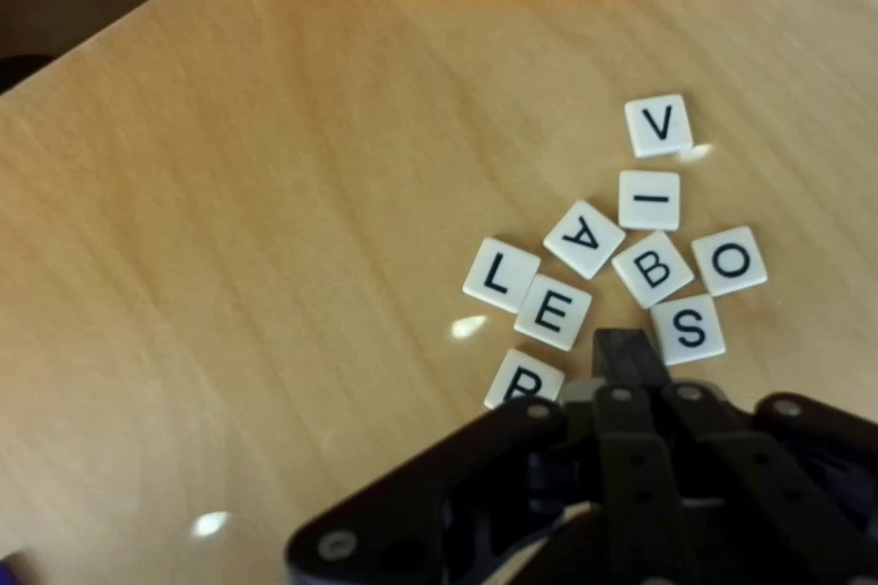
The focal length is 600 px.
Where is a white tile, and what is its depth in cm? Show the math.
Location: (652, 269)
Opposite edges: (626, 286), (678, 252)
Apparent span = √((678 − 626)² + (286 − 252)²) = 62 px
Actual span ≈ 1.9 cm
Distance from the camera = focal length × actual span / apparent span = 600 × 1.9 / 62 = 18.4 cm
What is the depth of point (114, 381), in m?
0.178
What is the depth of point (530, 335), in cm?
17.8
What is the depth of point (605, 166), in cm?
19.1
